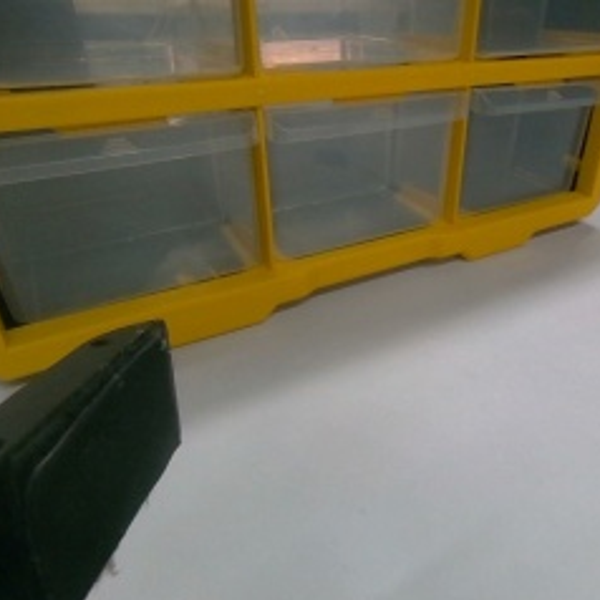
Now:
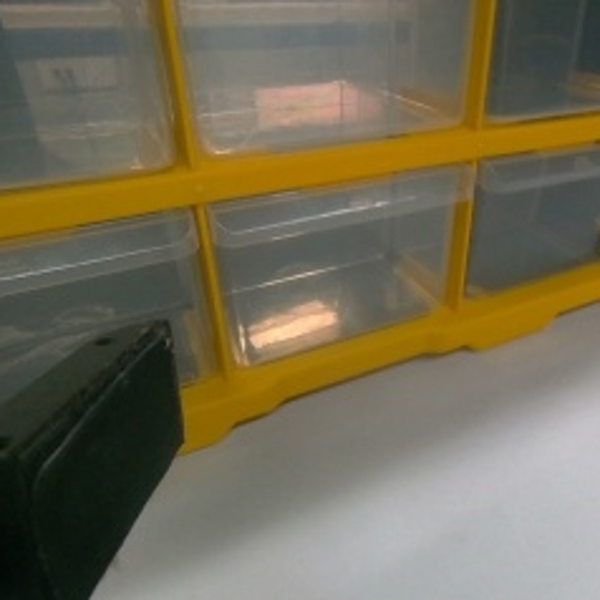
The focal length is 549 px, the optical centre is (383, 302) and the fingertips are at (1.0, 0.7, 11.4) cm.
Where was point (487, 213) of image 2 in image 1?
[477, 137]
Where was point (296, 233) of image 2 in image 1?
[333, 135]
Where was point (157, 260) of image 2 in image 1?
[225, 149]
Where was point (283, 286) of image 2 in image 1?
[306, 209]
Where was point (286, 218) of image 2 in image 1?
[324, 123]
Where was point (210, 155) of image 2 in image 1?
[266, 68]
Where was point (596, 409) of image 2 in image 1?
[569, 296]
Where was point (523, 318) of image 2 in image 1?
[506, 233]
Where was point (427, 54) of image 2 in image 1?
out of view
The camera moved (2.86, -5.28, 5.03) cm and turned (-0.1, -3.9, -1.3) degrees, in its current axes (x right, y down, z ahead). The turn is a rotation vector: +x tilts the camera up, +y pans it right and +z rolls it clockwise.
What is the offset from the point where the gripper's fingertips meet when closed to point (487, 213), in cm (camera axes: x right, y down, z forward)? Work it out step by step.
Same point in image 1: (477, 137)
Lens distortion: small
Corrected for the turn = (477, 137) rotated by (0.1, 3.9, 1.3) degrees = (520, 136)
Disparity in y = 136 - 213 = -77 px
Pixels from centre = 136 - 302 = -166 px
Depth = (focal length * move down - pixels from centre * move ahead) / disparity = (549 * (-5.28) - (-166) * 5.03) / (-77) = (-2898.72 - (-834.98)) / (-77) = -2063.74 / (-77) = 26.8 cm
Right of the camera = (x - centre x) * depth / focal length = (487 - 383) * 26.8 / 549 = 5.1 cm
Down from the camera = (y - centre y) * depth / focal length = (213 - 302) * 26.8 / 549 = -4.3 cm
From the fingertips = (right, down, depth) - fingertips = (5.1, -4.3, 26.8) - (1.0, 0.7, 11.4) = (4.1, -5.0, 15.4) cm
Would the fingertips close on that exact spot? no
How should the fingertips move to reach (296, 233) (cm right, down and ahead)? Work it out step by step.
Same point in image 1: (333, 135)
Lens distortion: small
Corrected for the turn = (333, 135) rotated by (0.1, 3.9, 1.3) degrees = (374, 134)
Disparity in y = 134 - 233 = -99 px
Pixels from centre = 134 - 302 = -168 px
Depth = (focal length * move down - pixels from centre * move ahead) / disparity = (549 * (-5.28) - (-168) * 5.03) / (-99) = (-2898.72 - (-845.04)) / (-99) = -2053.68 / (-99) = 20.7 cm
Right of the camera = (x - centre x) * depth / focal length = (296 - 383) * 20.7 / 549 = -3.3 cm
Down from the camera = (y - centre y) * depth / focal length = (233 - 302) * 20.7 / 549 = -2.6 cm
From the fingertips = (right, down, depth) - fingertips = (-3.3, -2.6, 20.7) - (1.0, 0.7, 11.4) = (-4.3, -3.3, 9.3) cm
Would the fingertips close on that exact spot? no
